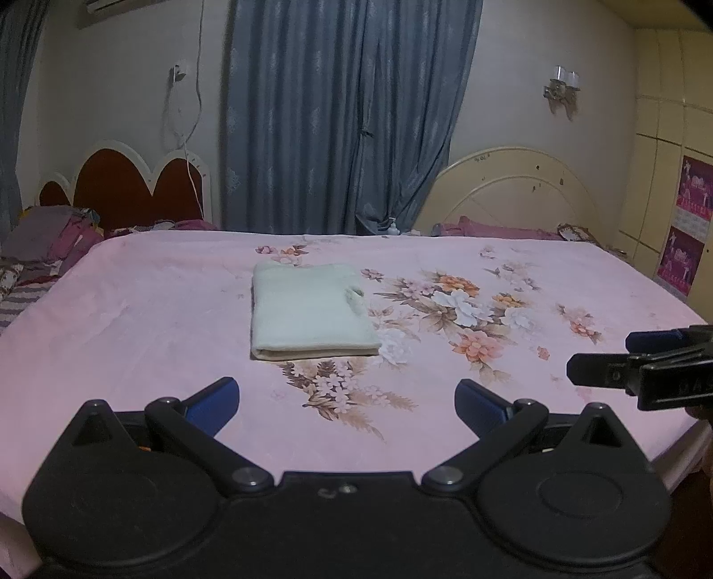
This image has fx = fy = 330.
Q: In terms of distance to the camera, which is greater: the cream-white garment located at [308, 311] or the spot at pixel [423, 209]?
A: Looking at the cream-white garment located at [308, 311] and the spot at pixel [423, 209], the one further back is the spot at pixel [423, 209].
Q: Give the depth of the pink floral bedsheet located at [133, 311] relative to the camera. A rough figure will do.
A: The camera's distance to the pink floral bedsheet located at [133, 311] comes out to 53 cm.
Q: Find the distance between the pink floral bedsheet located at [133, 311] and the cream-white garment located at [308, 311]. A rough figure will do.
A: The distance from the pink floral bedsheet located at [133, 311] to the cream-white garment located at [308, 311] is 34 cm.
Q: depth of the spot at pixel [406, 372]
A rough figure will do.
A: Seen from the camera, the spot at pixel [406, 372] lies at a depth of 45 cm.
